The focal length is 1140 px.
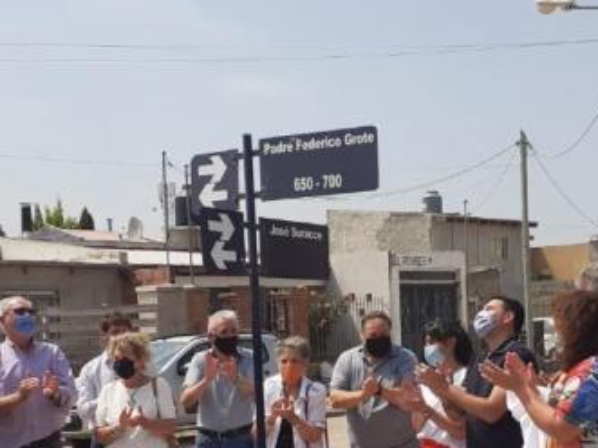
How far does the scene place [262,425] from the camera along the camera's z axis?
19.4 ft

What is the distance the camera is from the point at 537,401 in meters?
4.68

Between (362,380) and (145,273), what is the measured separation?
23292mm

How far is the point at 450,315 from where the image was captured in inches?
1341

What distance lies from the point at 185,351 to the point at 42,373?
10043 mm

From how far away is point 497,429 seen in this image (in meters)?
5.81

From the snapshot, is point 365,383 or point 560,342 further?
point 365,383

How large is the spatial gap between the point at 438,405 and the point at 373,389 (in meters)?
0.45

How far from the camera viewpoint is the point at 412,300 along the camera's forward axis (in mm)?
34663

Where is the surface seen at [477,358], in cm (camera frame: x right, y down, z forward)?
(96, 72, 601)

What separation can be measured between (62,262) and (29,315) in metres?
18.1

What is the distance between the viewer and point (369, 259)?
1347 inches

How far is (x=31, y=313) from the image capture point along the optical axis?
22.7 ft

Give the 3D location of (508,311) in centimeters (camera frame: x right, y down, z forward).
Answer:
(107, 45, 574)

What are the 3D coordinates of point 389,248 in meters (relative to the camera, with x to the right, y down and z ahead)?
(3.28, 0.89, 41.20)

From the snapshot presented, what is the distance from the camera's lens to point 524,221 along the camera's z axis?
32292 mm

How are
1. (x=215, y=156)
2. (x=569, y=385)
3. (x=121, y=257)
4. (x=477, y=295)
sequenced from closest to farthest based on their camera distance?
(x=569, y=385) < (x=215, y=156) < (x=121, y=257) < (x=477, y=295)

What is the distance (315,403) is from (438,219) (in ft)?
113

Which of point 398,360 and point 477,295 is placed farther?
point 477,295

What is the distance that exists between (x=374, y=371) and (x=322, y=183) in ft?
4.33

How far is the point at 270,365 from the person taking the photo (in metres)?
16.3

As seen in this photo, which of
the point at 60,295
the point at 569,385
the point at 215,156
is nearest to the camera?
the point at 569,385

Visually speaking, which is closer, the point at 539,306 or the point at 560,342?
the point at 560,342
